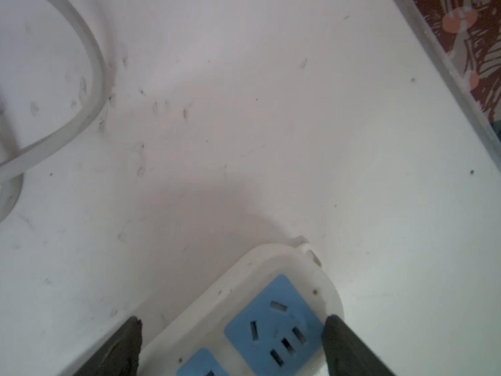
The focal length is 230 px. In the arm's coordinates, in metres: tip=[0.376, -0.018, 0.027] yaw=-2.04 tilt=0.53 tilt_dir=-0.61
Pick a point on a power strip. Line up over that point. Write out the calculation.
Power strip: at (251, 356)
Where the gripper would land: (231, 327)
Gap right in the picture ≈ 0.006 m
Gap up in the picture ≈ -0.006 m
Picture right, in the arm's axes = (cos(yaw), sin(yaw)) = (cos(-2.04), sin(-2.04)) = (-0.452, -0.892)
Picture up, in the arm's axes = (-sin(yaw), cos(yaw)) = (0.892, -0.452)
Move = gap right × picture right + gap up × picture up = 0.006 × (-0.452, -0.892) + (-0.006) × (0.892, -0.452) = (-0.008, -0.003) m
Goal = tip + move = (0.376, -0.018) + (-0.008, -0.003) = (0.368, -0.021) m
Distance to move = √((-0.008)² + (-0.003)²) = 0.009 m
Lined up before the move (within 0.02 m)? 0.009 < 0.02, so yes
